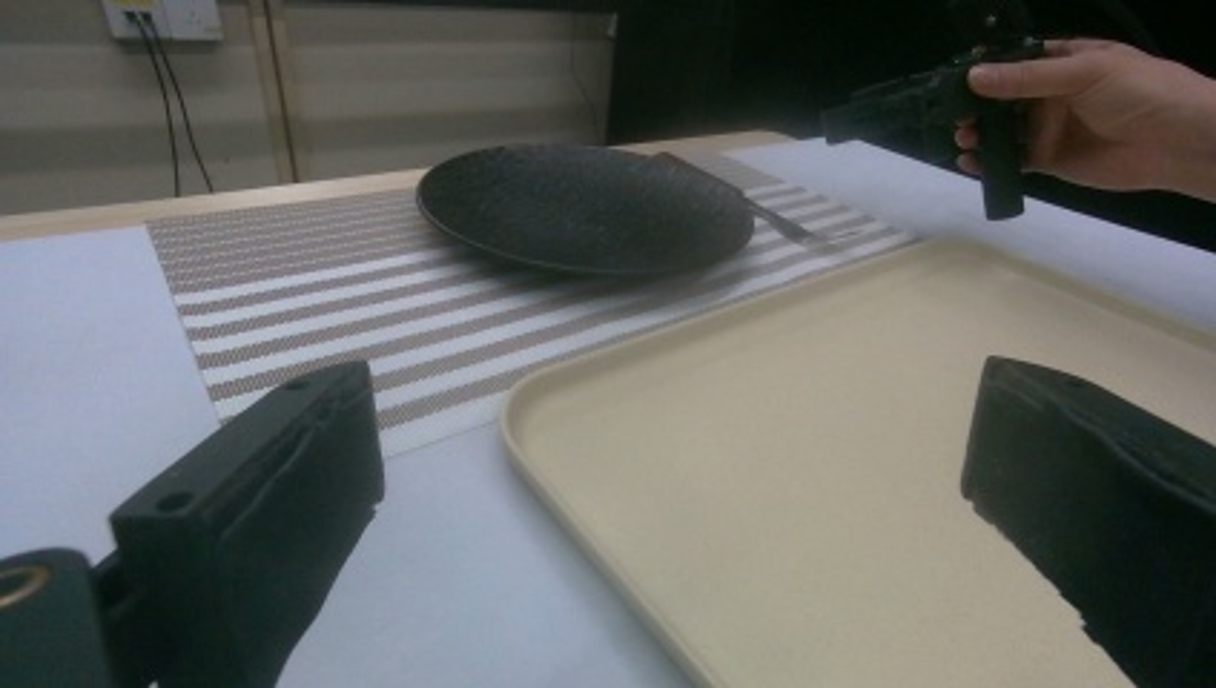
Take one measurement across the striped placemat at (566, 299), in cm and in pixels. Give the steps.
Actual size ≈ 35.6 cm
Edges: (193, 347), (839, 265)
Size in the image = √((839 - 193)² + (347 - 265)²) = 651 px
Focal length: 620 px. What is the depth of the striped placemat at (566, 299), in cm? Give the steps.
Distance from the camera = focal length · actual size / size in the image = 620 · 35.6 / 651 = 33.9 cm
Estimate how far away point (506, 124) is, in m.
1.696
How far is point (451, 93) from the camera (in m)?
1.566
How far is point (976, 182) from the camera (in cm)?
60.3
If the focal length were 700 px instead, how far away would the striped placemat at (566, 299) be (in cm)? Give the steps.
Distance from the camera = focal length · actual size / size in the image = 700 · 35.6 / 651 = 38.3 cm
